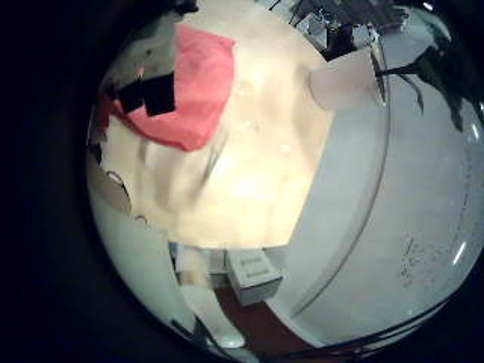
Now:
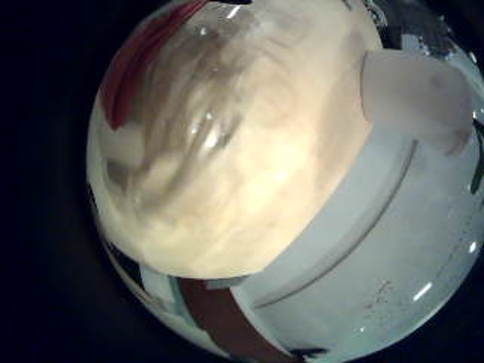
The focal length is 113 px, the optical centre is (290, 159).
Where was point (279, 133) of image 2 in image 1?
[276, 125]
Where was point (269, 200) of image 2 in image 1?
[280, 158]
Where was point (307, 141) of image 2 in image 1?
[290, 127]
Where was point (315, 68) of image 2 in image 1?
[284, 97]
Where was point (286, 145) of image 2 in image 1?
[281, 130]
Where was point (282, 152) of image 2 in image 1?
[279, 133]
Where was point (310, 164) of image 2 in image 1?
[295, 138]
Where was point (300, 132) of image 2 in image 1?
[285, 124]
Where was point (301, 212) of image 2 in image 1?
[301, 172]
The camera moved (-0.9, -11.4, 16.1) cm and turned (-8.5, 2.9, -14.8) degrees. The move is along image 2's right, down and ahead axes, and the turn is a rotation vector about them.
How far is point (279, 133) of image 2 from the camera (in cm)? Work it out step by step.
Same point in image 1: (276, 125)
Lens distortion: small
Corrected for the turn = (276, 125) rotated by (8.5, -2.9, 14.8) degrees = (281, 102)
Shift in y = 102 - 133 = -31 px
Pixels from centre = 102 - 159 = -57 px
Depth = (focal length * move down - pixels from centre * move ahead) / shift = (113 * (-11.4) - (-57) * 16.1) / (-31) = (-1288.2 - (-917.7)) / (-31) = -370.5 / (-31) = 12.0 cm
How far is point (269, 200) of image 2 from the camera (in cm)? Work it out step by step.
Same point in image 1: (280, 158)
Lens distortion: small
Corrected for the turn = (280, 158) rotated by (8.5, -2.9, 14.8) degrees = (277, 138)
Shift in y = 138 - 200 = -62 px
Pixels from centre = 138 - 159 = -21 px
Depth = (focal length * move down - pixels from centre * move ahead) / shift = (113 * (-11.4) - (-21) * 16.1) / (-62) = (-1288.2 - (-338.1)) / (-62) = -950.1 / (-62) = 15.3 cm
